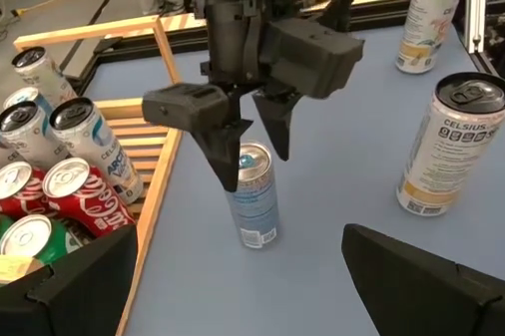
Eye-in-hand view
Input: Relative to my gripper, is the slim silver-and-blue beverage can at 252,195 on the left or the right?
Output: right
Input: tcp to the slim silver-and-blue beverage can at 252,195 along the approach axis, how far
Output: 18.3cm
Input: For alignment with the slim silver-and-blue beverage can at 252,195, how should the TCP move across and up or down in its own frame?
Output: 2.9cm right / 6.0cm down
